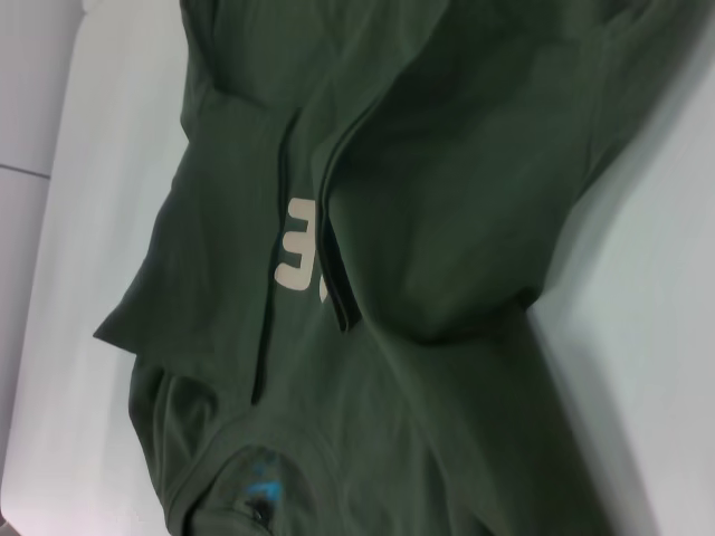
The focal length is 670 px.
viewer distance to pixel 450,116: 30.0 cm
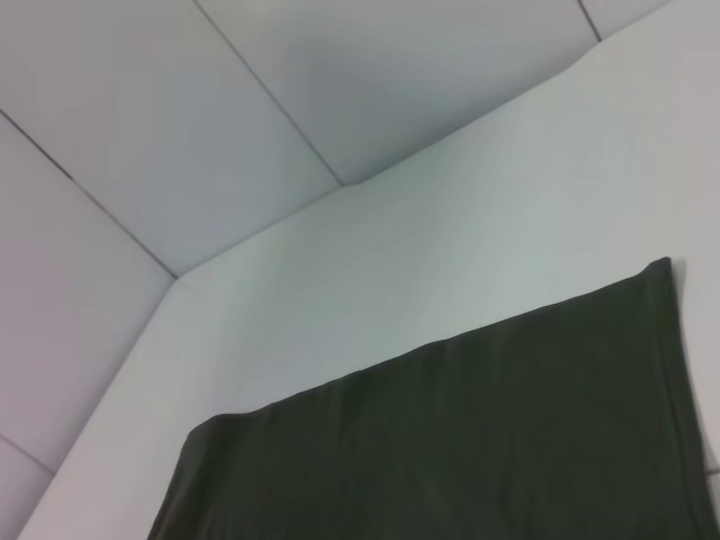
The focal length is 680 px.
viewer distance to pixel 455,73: 85.5 cm
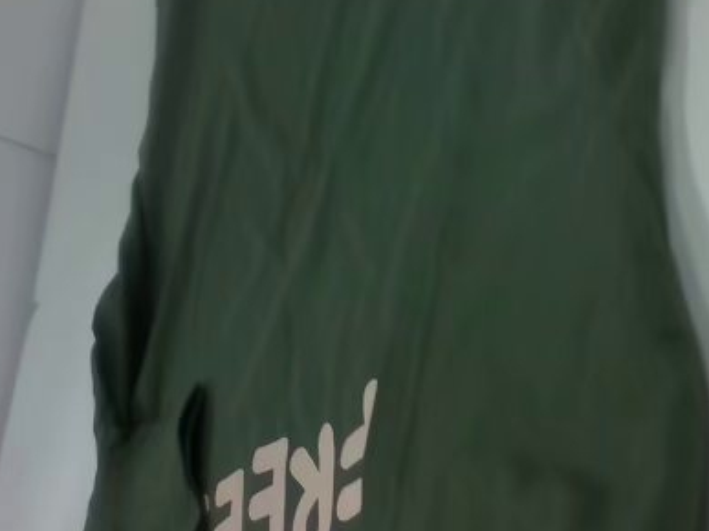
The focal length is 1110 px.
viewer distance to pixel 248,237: 57.1 cm
